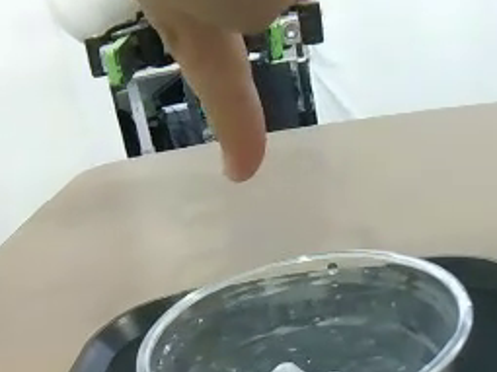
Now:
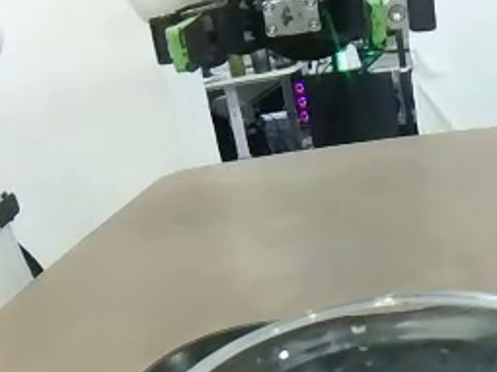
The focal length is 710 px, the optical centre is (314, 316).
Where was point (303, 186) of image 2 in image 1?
[213, 175]
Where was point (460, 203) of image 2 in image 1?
[353, 184]
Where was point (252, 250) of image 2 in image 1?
[172, 233]
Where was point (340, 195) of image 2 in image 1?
[247, 182]
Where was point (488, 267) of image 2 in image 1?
[376, 237]
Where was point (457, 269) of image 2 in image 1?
[349, 240]
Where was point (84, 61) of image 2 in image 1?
out of view
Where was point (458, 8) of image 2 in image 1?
out of view
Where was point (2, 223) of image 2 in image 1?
out of view
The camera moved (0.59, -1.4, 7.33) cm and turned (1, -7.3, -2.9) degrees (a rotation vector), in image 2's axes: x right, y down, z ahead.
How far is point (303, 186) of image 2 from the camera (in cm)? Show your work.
In image 1: (213, 175)
Lens distortion: small
With the camera's turn undone = (213, 175) rotated by (-1, 7.3, 2.9) degrees = (311, 186)
Parallax in x = 311 − 303 = 8 px, too small to triangulate
Estimated depth ≈ 63.1 cm
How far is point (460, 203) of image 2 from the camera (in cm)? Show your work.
In image 1: (353, 184)
Lens distortion: small
With the camera's turn undone = (353, 184) rotated by (-1, 7.3, 2.9) degrees = (451, 199)
Parallax in x = 451 − 460 = -9 px, too small to triangulate
Estimated depth ≈ 50.1 cm
